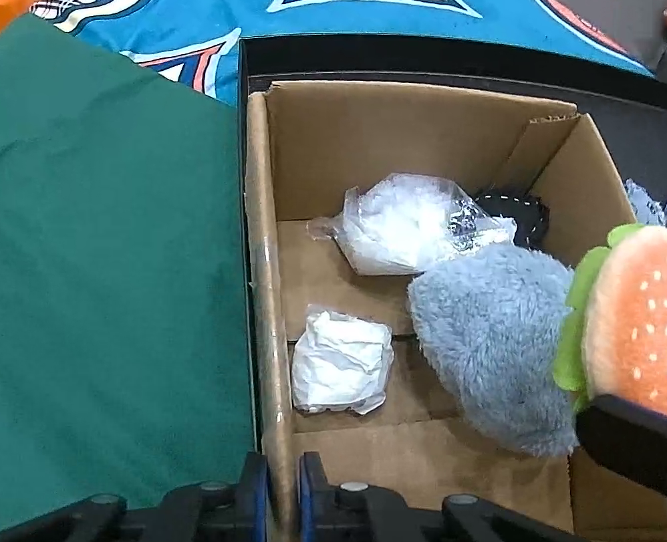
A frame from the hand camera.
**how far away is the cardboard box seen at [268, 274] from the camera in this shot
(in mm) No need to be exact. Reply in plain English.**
Depth: 145 mm.

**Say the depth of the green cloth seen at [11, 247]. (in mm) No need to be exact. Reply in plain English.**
About 247 mm.

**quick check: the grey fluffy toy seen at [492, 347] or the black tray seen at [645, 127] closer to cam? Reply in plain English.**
the grey fluffy toy

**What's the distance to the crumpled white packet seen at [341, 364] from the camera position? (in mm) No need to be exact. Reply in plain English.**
Roughly 198 mm from the viewpoint.

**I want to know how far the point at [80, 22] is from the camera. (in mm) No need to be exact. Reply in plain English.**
Somewhere near 341 mm.

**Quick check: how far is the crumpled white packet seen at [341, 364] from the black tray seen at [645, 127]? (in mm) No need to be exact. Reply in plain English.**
About 346 mm.

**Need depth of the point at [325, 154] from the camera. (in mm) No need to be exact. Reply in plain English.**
Around 216 mm.

